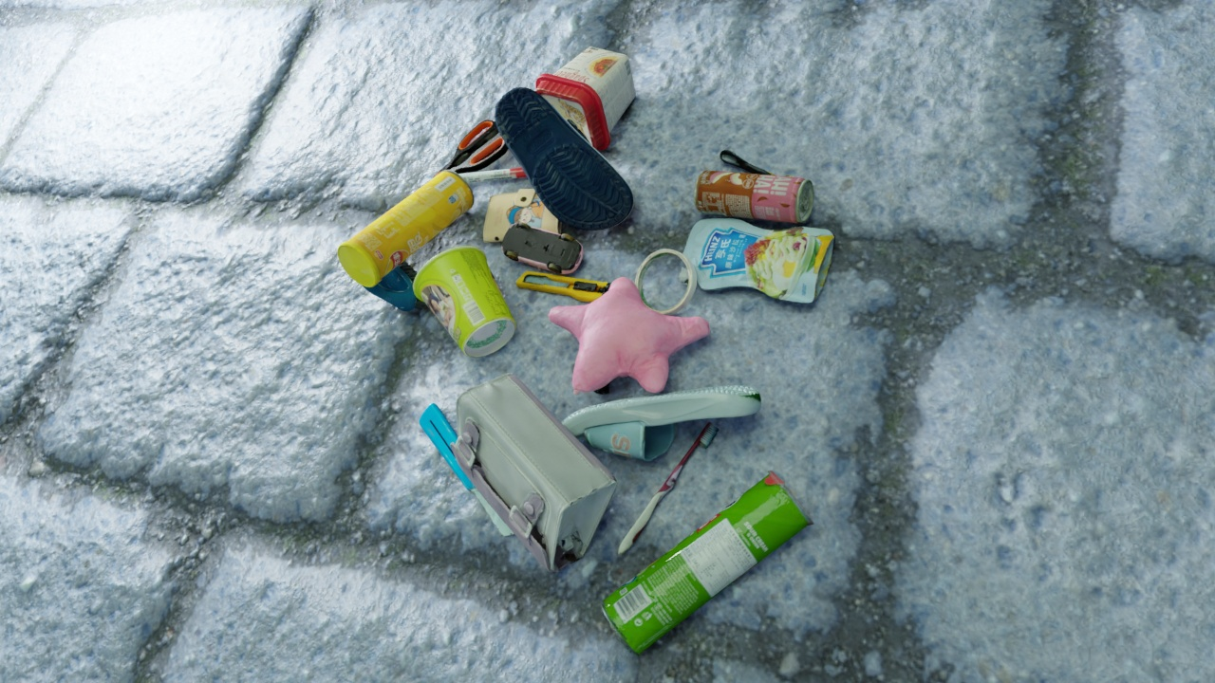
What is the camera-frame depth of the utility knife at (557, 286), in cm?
118.9
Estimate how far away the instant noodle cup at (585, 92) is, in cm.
127.9
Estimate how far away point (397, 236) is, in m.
1.206
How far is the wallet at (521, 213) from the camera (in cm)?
126.7
